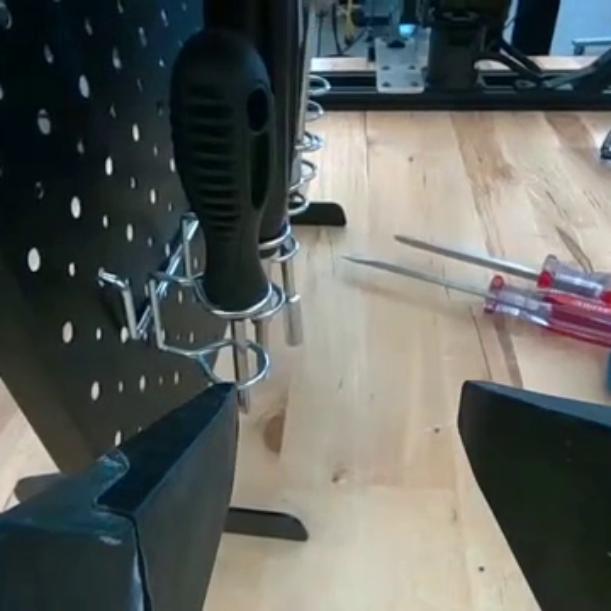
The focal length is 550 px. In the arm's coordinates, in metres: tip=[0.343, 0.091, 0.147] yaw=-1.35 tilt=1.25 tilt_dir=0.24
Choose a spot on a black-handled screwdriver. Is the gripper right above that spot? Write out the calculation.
Black-handled screwdriver: at (221, 85)
Spot straight below the gripper: below the picture
Error right in the picture ~ -0.029 m
Error up in the picture ~ 0.064 m
Picture right, in the arm's axes = (cos(yaw), sin(yaw)) = (cos(-1.35), sin(-1.35)) = (0.219, -0.976)
Picture up, in the arm's axes = (-sin(yaw), cos(yaw)) = (0.976, 0.219)
Move = error right * picture right + error up * picture up = -0.029 * (0.219, -0.976) + 0.064 * (0.976, 0.219) = (0.056, 0.042) m
Target = tip + move = (0.343, 0.091) + (0.056, 0.042) = (0.399, 0.133) m
Length of the move = sqrt(0.056**2 + 0.042**2) = 0.070 m
Lined up (within 0.02 m)? 0.070 >= 0.02, so no
